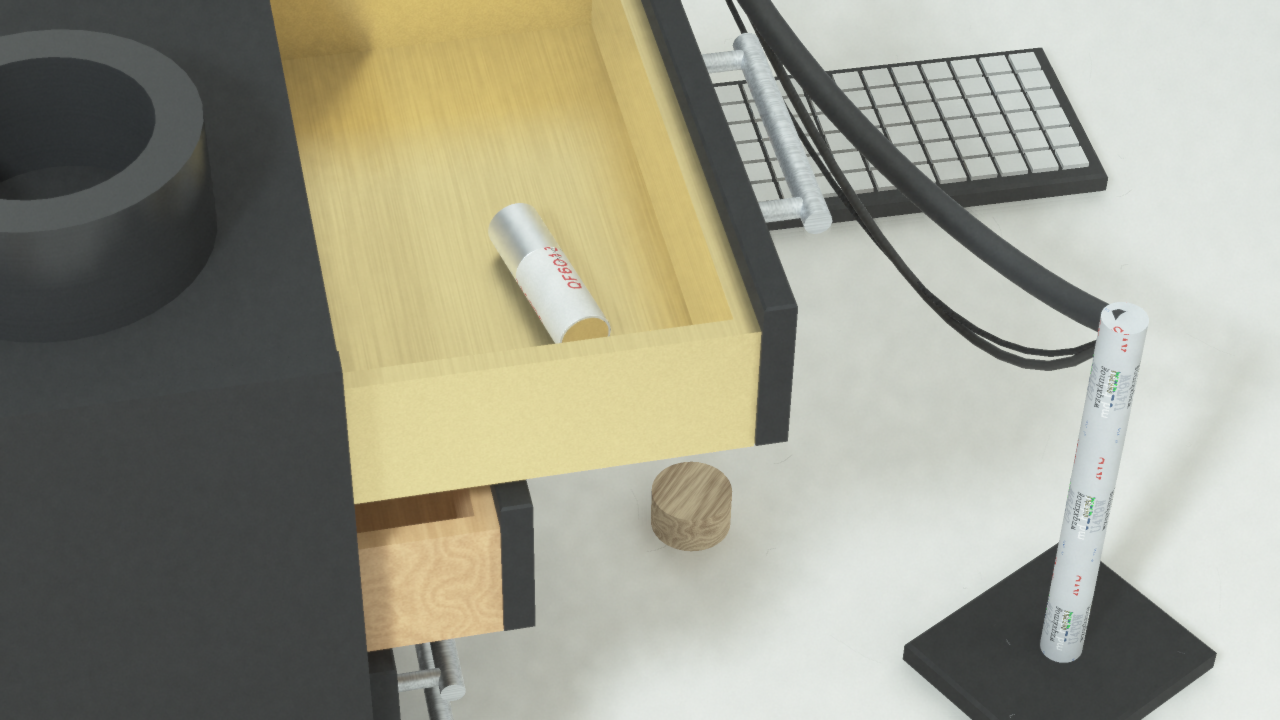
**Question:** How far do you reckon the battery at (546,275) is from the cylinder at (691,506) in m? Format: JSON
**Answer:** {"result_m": 0.39}

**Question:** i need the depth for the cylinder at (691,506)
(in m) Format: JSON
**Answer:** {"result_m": 1.35}

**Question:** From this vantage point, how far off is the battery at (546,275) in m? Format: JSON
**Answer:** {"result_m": 0.98}

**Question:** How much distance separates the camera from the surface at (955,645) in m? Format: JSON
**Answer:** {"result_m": 1.29}

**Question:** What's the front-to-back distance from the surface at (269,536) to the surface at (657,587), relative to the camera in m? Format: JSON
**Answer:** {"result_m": 0.44}

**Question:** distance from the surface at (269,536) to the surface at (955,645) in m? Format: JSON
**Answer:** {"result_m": 0.49}

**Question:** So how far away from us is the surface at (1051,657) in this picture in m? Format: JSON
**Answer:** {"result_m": 1.29}

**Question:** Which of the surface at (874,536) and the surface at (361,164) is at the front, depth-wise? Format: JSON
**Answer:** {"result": "surface at (361,164)"}

